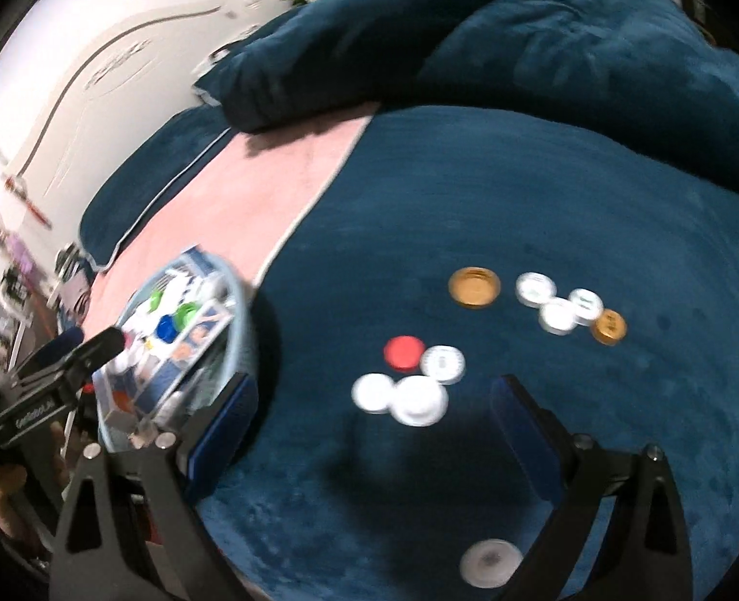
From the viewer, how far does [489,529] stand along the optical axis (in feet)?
0.50

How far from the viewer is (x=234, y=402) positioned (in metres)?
0.09

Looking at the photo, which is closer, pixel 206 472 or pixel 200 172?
pixel 206 472

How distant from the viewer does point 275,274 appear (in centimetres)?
34.8

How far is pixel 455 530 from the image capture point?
0.16 metres

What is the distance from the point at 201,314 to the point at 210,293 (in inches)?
1.59

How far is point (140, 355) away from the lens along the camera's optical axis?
0.800 feet

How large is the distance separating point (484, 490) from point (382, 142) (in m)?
0.48

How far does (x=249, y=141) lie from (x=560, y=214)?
0.70 metres

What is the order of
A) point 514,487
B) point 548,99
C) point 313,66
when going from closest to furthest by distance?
point 514,487, point 548,99, point 313,66

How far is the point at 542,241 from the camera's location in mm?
262

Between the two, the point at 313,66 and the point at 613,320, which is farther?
the point at 313,66

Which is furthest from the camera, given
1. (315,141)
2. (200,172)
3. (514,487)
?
(200,172)

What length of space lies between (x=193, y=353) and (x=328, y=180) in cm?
32.4

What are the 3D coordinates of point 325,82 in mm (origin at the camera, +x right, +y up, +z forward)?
(-76, 376, 409)

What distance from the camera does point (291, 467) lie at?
0.726 feet

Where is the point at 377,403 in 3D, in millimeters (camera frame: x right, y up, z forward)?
(7, -80, 222)

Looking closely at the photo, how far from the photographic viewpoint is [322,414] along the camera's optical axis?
24.0 cm

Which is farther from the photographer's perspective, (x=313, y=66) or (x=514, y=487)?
(x=313, y=66)

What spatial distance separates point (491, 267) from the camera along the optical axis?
0.27 m

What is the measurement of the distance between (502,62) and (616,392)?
0.47m

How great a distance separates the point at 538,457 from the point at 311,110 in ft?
2.02

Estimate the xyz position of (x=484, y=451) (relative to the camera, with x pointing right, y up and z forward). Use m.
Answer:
(0.084, -0.110, 0.186)
